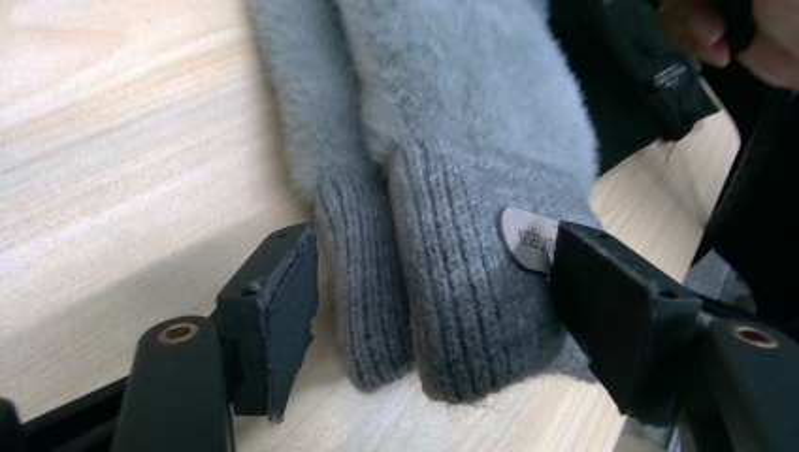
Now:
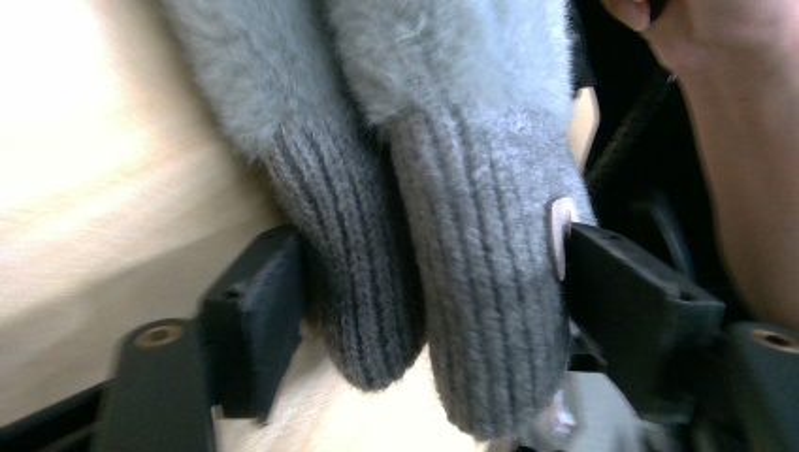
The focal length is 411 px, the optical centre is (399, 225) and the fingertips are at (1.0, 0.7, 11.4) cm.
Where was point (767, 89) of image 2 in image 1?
out of view
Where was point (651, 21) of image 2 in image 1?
[734, 54]
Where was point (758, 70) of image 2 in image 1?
out of view
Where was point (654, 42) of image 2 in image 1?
[752, 67]
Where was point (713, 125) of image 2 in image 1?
out of view
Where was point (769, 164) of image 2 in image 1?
out of view
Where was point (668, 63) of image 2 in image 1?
[779, 82]
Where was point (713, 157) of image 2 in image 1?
out of view
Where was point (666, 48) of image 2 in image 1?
[768, 69]
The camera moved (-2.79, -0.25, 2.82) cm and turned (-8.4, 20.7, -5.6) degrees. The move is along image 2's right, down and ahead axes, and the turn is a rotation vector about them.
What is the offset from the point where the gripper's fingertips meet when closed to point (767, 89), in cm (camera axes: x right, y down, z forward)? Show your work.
In image 1: out of view, so can't triangulate
Depth ≈ 19.3 cm
Right of the camera ≈ 17.5 cm
Down from the camera ≈ -6.5 cm
From the fingertips = (right, down, depth) - fingertips = (17.5, -6.5, 19.3) - (1.0, 0.7, 11.4) = (16.5, -7.2, 7.9) cm
Between the fingers? no
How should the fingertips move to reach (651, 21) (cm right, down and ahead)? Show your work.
In image 1: (734, 54)
Lens distortion: small
Corrected for the turn = (734, 54) rotated by (8.4, -20.7, 5.6) degrees = (563, 44)
Disparity in x = 563 - 651 = -88 px
Pixels from centre = 563 - 399 = 164 px
Depth = (focal length * move right - pixels from centre * move ahead) / disparity = (411 * (-2.79) - 164 * 2.82) / (-88) = (-1146.69 - 462.48) / (-88) = -1609.17 / (-88) = 18.3 cm
Right of the camera = (x - centre x) * depth / focal length = (651 - 399) * 18.3 / 411 = 11.2 cm
Down from the camera = (y - centre y) * depth / focal length = (21 - 225) * 18.3 / 411 = -9.1 cm
From the fingertips = (right, down, depth) - fingertips = (11.2, -9.1, 18.3) - (1.0, 0.7, 11.4) = (10.2, -9.8, 6.9) cm
Between the fingers? no
